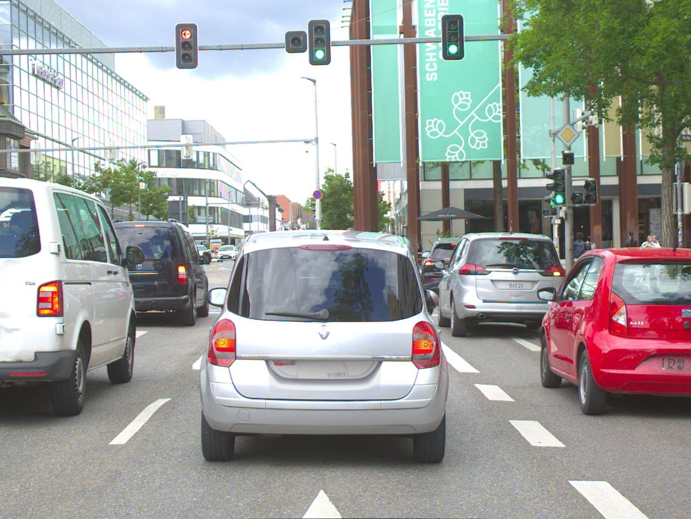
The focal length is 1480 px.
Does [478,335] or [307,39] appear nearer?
[478,335]

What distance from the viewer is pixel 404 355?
935cm

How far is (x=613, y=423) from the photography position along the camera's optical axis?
12.4 m

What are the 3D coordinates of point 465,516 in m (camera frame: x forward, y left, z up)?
(8.19, -0.66, -1.41)

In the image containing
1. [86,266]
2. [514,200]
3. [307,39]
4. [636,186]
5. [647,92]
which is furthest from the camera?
[636,186]

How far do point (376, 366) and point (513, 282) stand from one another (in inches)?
537

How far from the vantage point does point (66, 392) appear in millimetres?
12035

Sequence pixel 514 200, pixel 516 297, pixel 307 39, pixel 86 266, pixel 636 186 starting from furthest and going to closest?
pixel 636 186, pixel 514 200, pixel 307 39, pixel 516 297, pixel 86 266

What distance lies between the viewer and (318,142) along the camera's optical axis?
6458 cm

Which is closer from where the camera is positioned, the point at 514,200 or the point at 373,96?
the point at 373,96

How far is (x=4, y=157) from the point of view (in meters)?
72.2

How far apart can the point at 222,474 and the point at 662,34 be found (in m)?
14.3

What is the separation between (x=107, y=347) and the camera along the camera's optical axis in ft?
43.0

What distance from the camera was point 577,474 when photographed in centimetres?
969

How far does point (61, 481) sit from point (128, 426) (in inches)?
104

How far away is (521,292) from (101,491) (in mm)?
14333

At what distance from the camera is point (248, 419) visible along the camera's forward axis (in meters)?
9.34

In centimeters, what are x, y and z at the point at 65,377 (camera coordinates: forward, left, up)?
(1157, 218, -91)

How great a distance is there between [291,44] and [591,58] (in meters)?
10.3

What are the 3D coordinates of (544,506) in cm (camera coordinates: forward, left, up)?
(856, -115, -142)

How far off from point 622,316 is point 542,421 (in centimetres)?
118

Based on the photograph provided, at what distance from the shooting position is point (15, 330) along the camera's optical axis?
454 inches

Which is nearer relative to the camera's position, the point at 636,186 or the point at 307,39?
the point at 307,39
